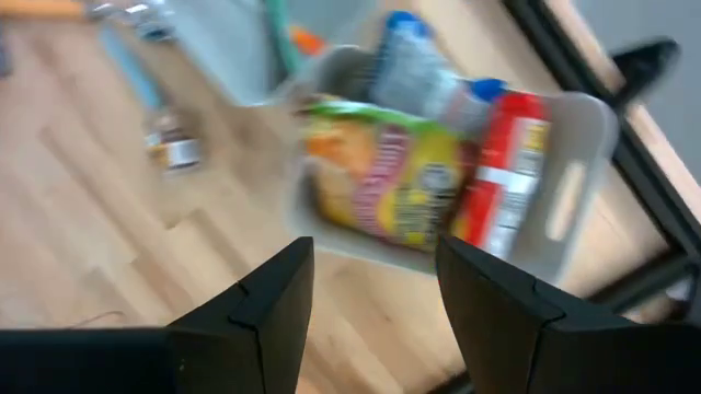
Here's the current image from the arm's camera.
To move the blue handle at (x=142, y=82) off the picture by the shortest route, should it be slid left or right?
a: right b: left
b
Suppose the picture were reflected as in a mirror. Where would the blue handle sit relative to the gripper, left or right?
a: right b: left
a
